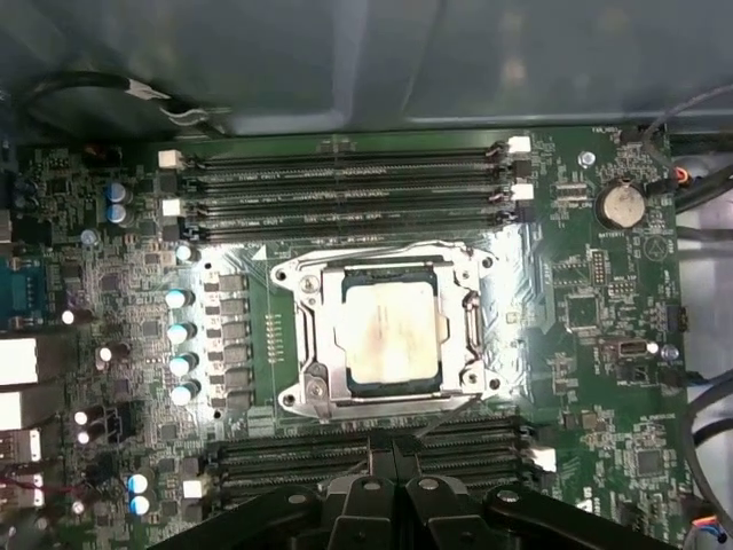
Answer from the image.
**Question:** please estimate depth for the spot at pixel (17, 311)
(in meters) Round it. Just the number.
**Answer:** 0.19

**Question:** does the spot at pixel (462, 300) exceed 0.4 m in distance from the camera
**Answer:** no

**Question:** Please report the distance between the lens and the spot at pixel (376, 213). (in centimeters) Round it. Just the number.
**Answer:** 21

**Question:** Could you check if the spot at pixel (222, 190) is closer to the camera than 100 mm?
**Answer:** no

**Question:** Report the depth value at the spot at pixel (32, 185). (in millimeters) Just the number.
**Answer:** 194

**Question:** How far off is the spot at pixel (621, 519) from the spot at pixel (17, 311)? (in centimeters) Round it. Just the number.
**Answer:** 29

